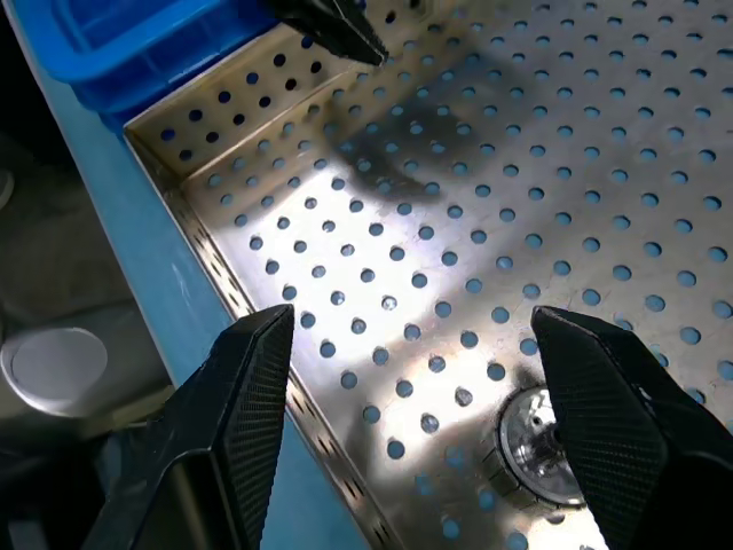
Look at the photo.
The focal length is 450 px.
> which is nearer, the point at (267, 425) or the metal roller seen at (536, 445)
the point at (267, 425)
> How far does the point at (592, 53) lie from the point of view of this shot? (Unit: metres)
approx. 0.197 metres
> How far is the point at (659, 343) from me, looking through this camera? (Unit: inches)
approx. 5.9 inches
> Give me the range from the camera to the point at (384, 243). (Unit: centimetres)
approx. 18.1 centimetres
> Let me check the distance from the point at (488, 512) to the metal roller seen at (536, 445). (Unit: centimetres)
approx. 2.9 centimetres
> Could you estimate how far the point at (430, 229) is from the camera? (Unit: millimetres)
approx. 182 millimetres
